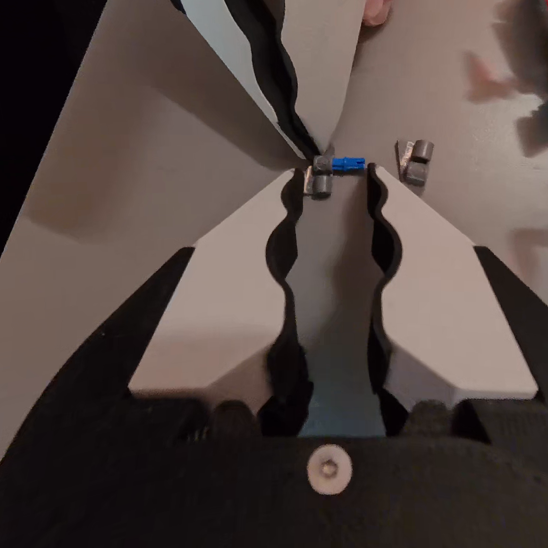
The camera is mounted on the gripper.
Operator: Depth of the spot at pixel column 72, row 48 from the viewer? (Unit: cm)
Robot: The depth is 23.5 cm.
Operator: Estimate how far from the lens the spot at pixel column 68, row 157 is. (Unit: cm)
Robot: The camera is 19.0 cm from the spot at pixel column 68, row 157.
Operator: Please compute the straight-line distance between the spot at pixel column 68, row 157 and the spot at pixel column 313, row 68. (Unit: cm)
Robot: Just about 13.4 cm.
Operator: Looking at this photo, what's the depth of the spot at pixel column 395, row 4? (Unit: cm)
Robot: I'd say 13.7 cm.
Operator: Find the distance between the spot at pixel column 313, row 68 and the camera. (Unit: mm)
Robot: It's roughly 109 mm from the lens.
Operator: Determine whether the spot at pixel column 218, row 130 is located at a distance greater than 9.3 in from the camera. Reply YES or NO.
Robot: NO.
